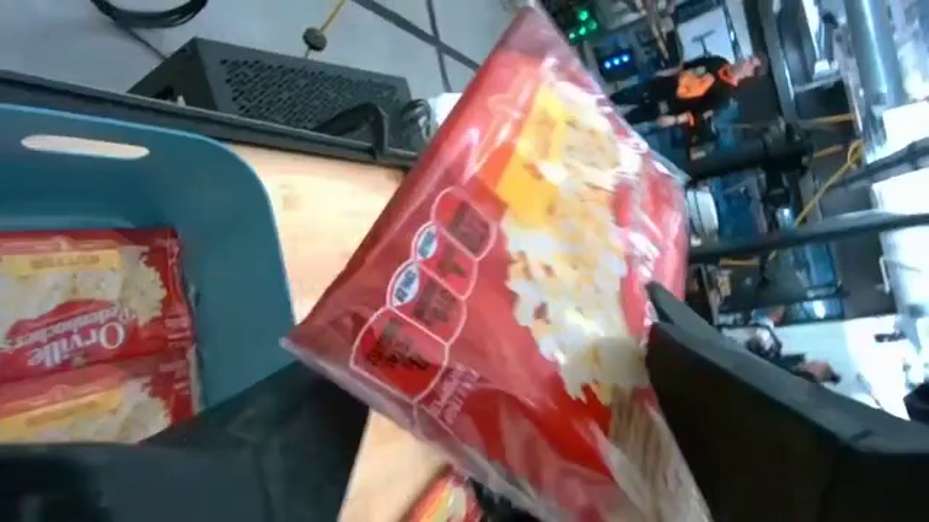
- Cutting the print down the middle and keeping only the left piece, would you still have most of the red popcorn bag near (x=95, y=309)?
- Yes.
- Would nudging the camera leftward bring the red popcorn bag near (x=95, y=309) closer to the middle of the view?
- Yes.
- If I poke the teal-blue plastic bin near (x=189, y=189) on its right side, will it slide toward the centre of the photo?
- No.
